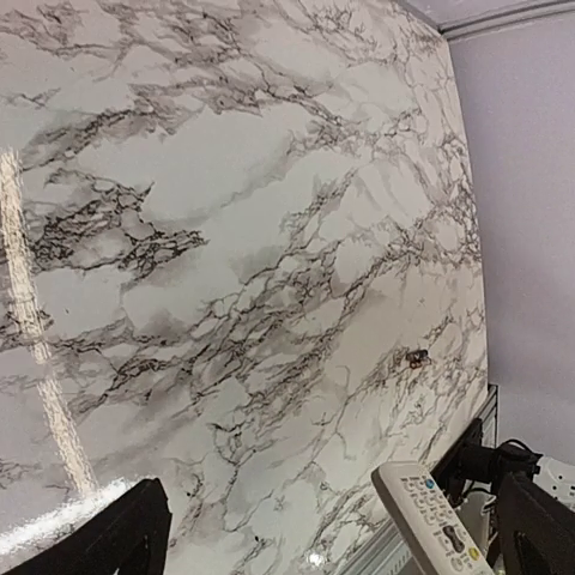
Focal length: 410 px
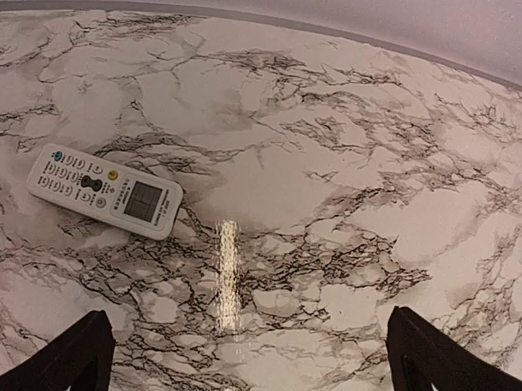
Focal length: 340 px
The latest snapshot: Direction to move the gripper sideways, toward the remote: left.
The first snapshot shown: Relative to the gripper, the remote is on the right.
